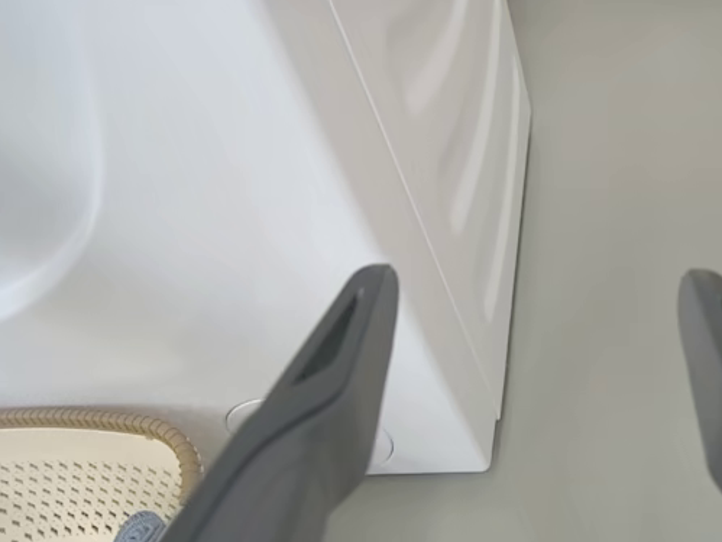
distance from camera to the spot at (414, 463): 488 mm
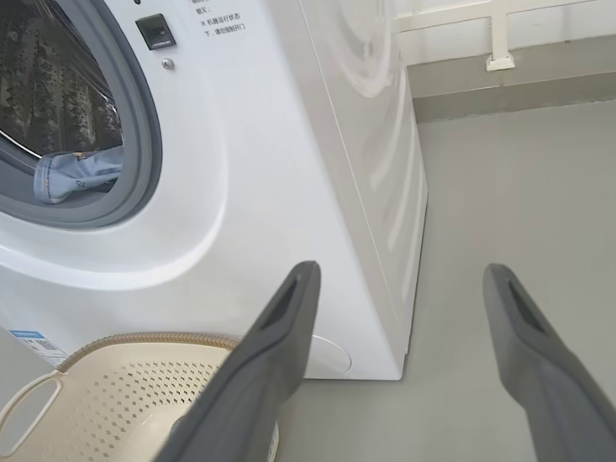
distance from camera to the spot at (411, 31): 1066 mm
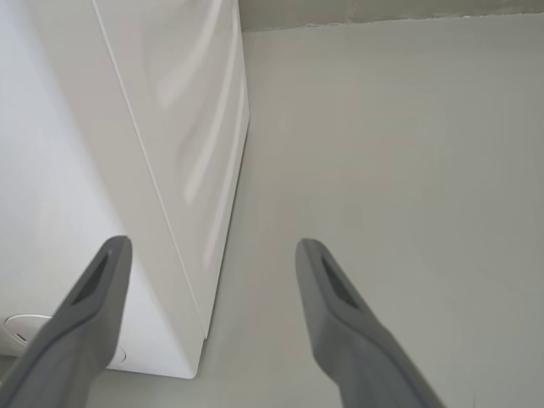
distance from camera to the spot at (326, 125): 644 mm
